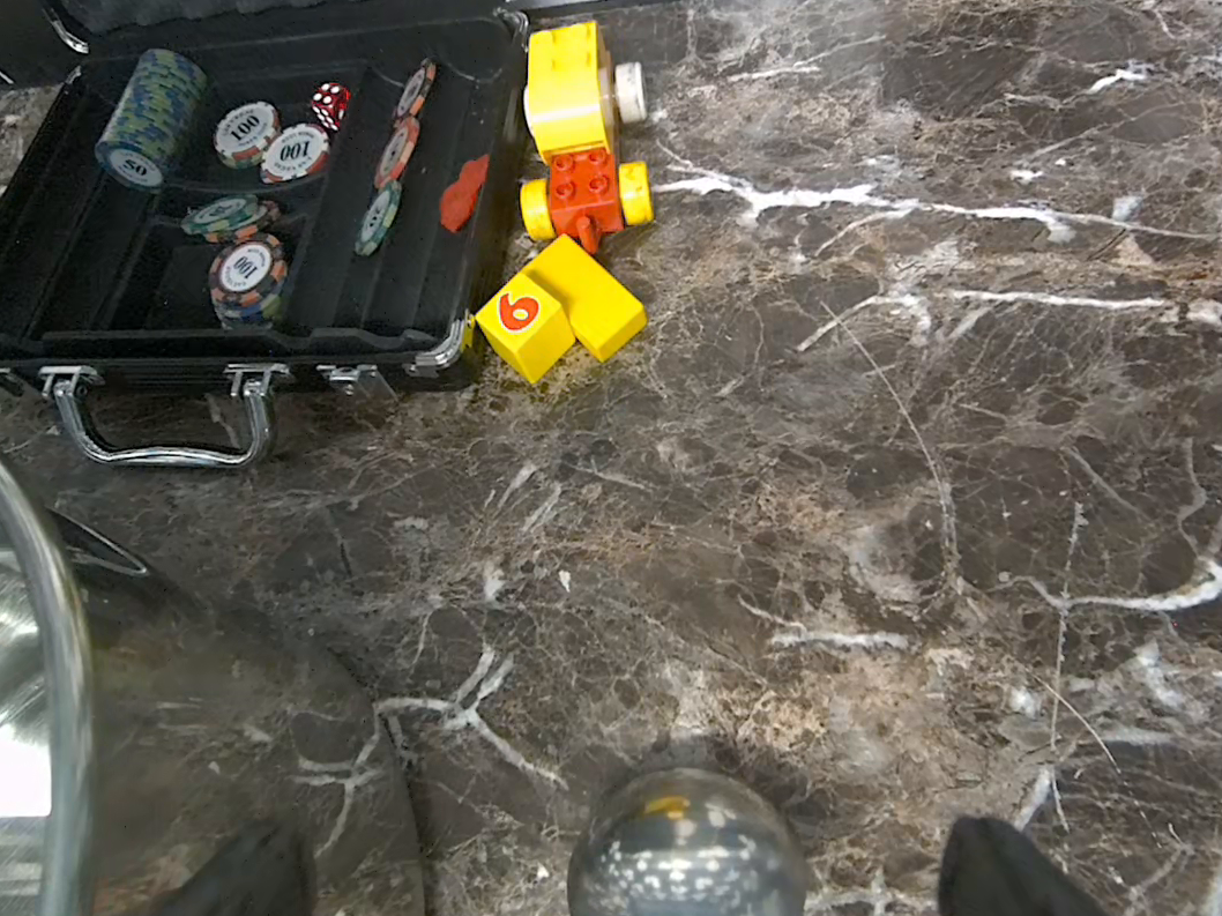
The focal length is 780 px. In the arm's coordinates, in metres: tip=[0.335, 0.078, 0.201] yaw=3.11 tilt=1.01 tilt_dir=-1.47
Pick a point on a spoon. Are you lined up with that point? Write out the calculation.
Spoon: pixel (688, 881)
Going straight down, the gripper lands at: (732, 873)
Offset right in the picture ≈ -0.012 m
Offset up in the picture ≈ -0.002 m
Picture right, in the arm's axes = (cos(yaw), sin(yaw)) = (cos(3.11), sin(3.11)) = (-1.000, 0.032)
Picture up, in the arm's axes = (-sin(yaw), cos(yaw)) = (-0.032, -1.000)
Move = offset right · picture right + offset up · picture up = -0.012 · (-1.000, 0.032) + (-0.002) · (-0.032, -1.000) = (0.012, 0.002) m
New position = tip + move = (0.335, 0.078) + (0.012, 0.002) = (0.347, 0.080) m
Length of the move = √(0.012² + 0.002²) = 0.012 m
Lined up (within 0.02 m)? 0.012 < 0.02, so yes
